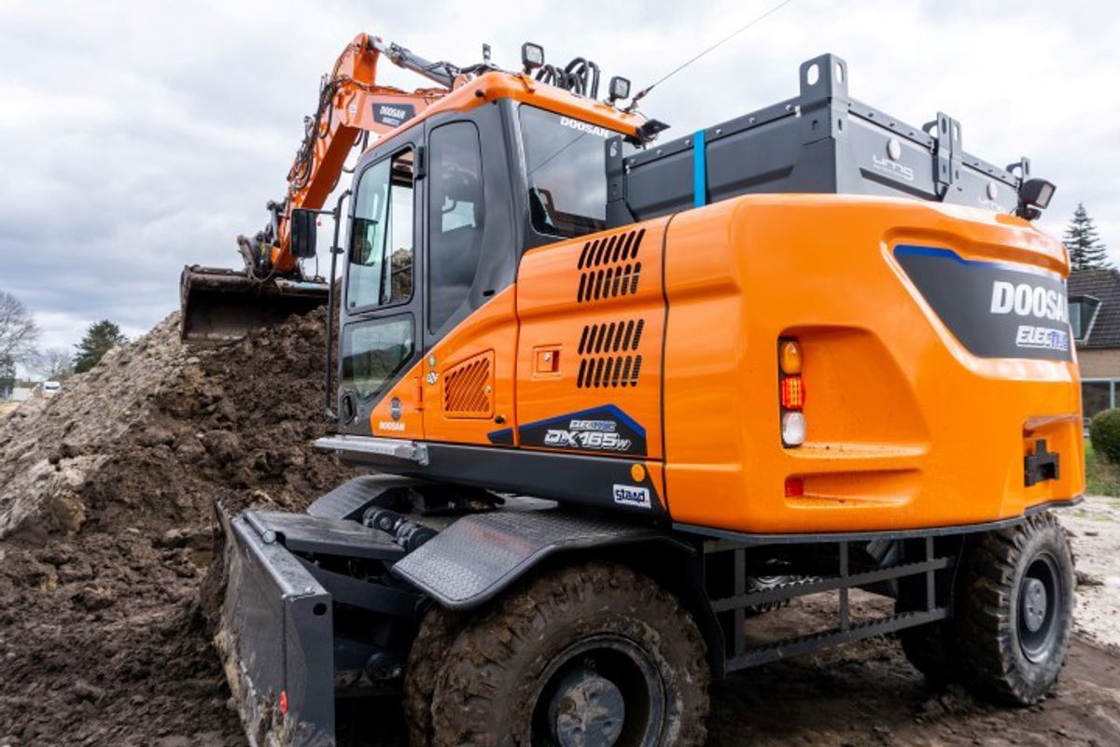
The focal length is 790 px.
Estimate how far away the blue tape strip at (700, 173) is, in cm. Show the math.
Opposite edges: (699, 131), (700, 206)
Physical size ≈ 30.8 cm
Size in the image = sqrt((700 - 699)^2 + (206 - 131)^2) = 75 px
Distance = focal length * physical size / size in the image = 790 * 30.8 / 75 = 324.4 cm
